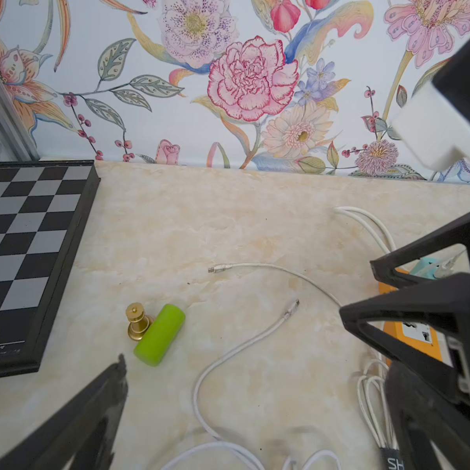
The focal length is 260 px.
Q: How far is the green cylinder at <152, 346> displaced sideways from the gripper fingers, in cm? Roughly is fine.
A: left 11 cm
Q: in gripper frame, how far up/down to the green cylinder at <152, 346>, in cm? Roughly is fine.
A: down 14 cm
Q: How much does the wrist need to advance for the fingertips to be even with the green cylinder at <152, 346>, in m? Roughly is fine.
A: 0.13 m
